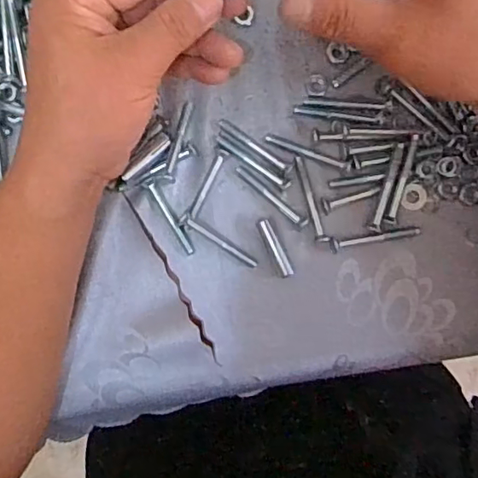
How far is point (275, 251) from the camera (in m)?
0.355
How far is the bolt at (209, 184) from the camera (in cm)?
36.0
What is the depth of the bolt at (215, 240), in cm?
36.1
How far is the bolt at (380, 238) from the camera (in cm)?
35.7
